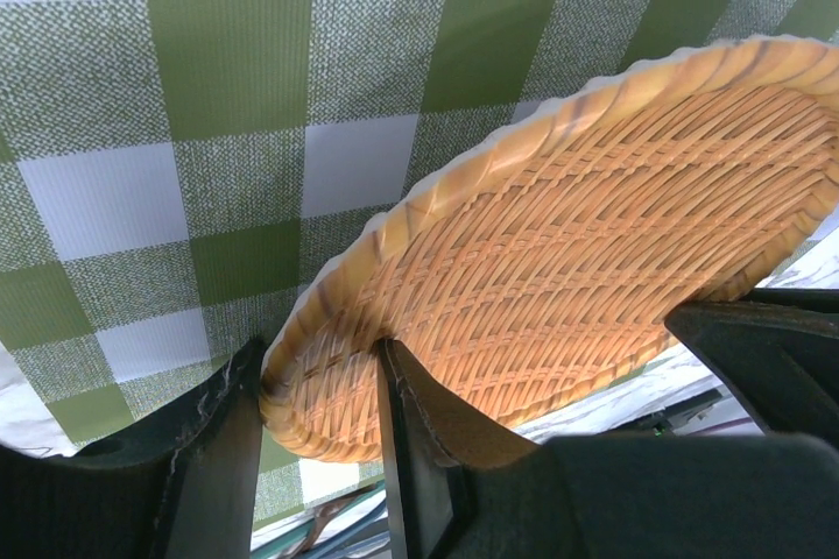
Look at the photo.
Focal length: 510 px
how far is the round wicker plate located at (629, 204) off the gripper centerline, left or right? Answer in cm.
Right: 8.4cm
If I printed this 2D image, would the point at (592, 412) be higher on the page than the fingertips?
No
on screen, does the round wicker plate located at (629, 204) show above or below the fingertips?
Above
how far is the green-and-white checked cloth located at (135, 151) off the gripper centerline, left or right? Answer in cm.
Left: 3.1cm
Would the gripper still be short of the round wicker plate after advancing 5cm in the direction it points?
No
